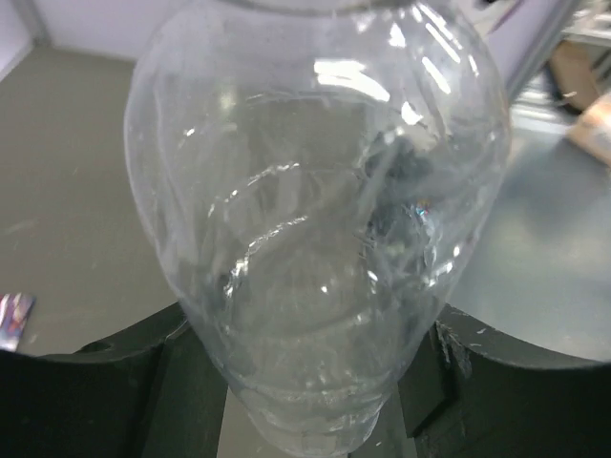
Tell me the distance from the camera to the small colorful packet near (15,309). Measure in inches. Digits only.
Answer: 18.3
